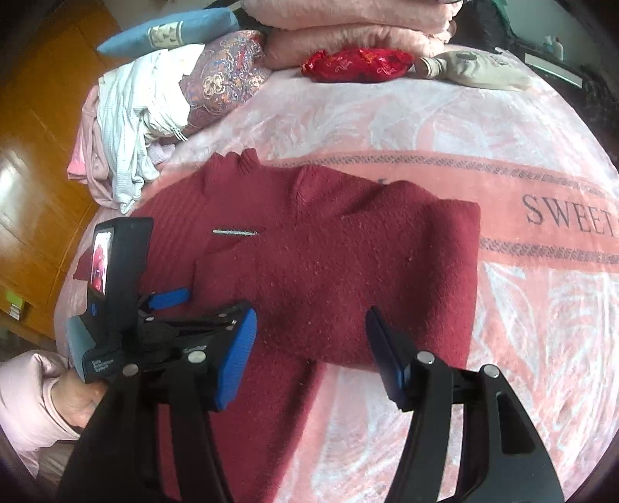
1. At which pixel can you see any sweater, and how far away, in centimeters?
[248, 193], 30.3 centimeters
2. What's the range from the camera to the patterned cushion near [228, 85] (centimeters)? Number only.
41.0
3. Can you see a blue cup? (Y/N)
N.
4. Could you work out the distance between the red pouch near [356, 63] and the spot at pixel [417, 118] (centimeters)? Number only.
26.2
